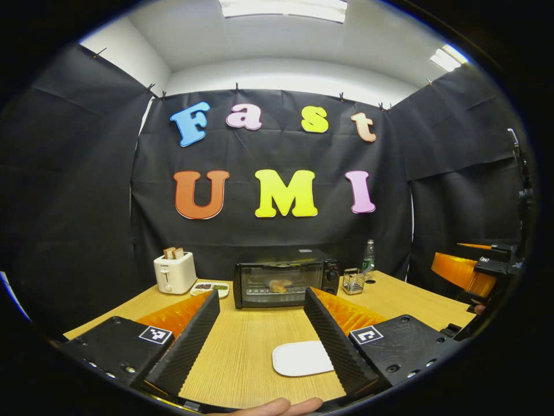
Query: Along the viewing direction, how far away is the white toaster at [174, 273]? I need it in metres. Round it. Just the number.
Result: 0.54
Query: Along the viewing direction, how far away is point [250, 301]? I need it in metres. Round it. Just the number.
Result: 0.50
Query: Along the viewing direction, how far away is point [335, 305]? I need it in metres. Round it. Just the number.
Result: 0.11
Query: Along the viewing direction, how far away is the black electric oven at [286, 284]? I need it in metres. Round it. Just the number.
Result: 0.53
